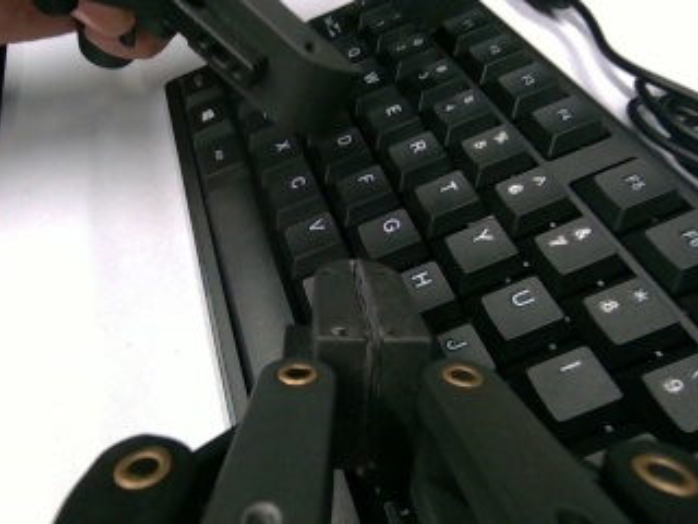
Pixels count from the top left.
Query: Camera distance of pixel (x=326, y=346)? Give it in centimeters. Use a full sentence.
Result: The distance from the camera to pixel (x=326, y=346) is 7.2 centimeters.
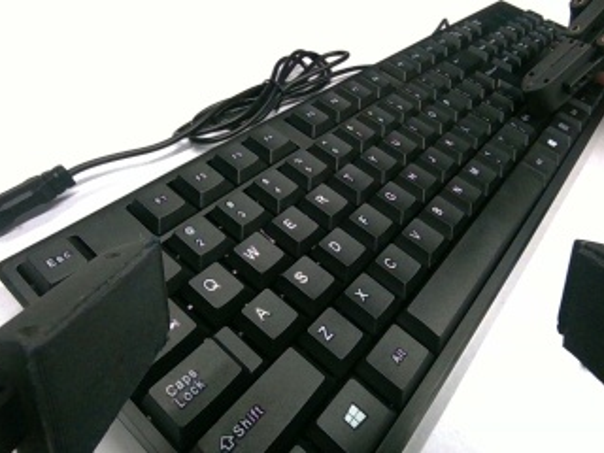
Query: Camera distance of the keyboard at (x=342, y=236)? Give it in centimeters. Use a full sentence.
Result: The distance from the camera to the keyboard at (x=342, y=236) is 15.2 centimeters.
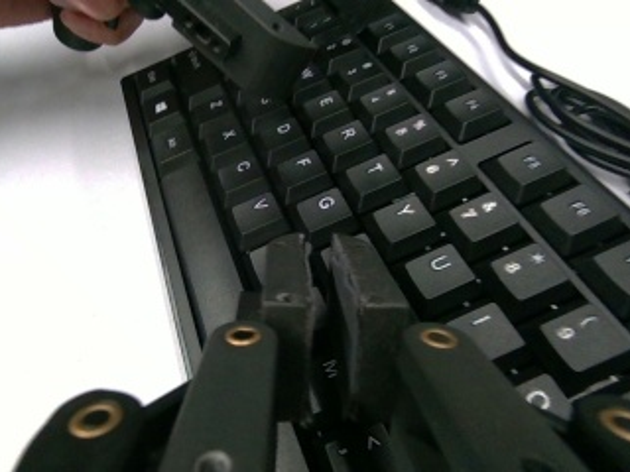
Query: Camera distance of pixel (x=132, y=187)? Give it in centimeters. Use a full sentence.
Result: The distance from the camera to pixel (x=132, y=187) is 17.4 centimeters.
